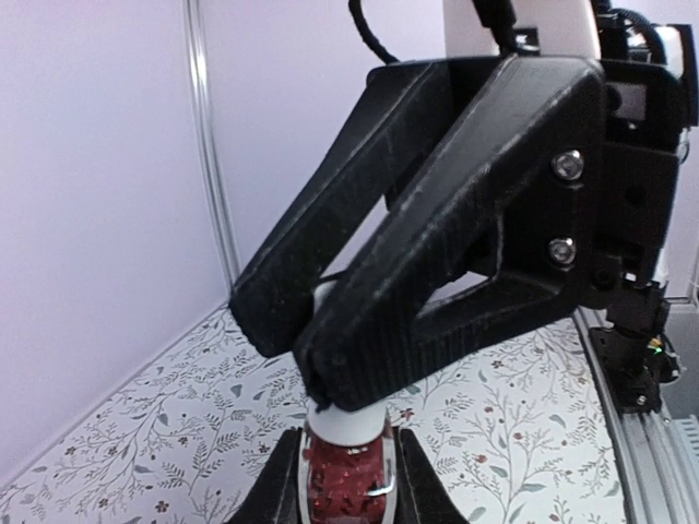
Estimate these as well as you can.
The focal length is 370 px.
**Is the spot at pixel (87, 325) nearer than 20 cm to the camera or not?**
No

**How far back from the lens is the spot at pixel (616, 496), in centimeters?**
25.2 cm

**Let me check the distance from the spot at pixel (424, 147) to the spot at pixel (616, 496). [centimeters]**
40.5 cm

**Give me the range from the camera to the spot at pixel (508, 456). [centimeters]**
34.3 cm

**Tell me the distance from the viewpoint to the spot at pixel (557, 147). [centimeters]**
6.2 cm

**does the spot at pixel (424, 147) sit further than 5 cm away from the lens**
Yes

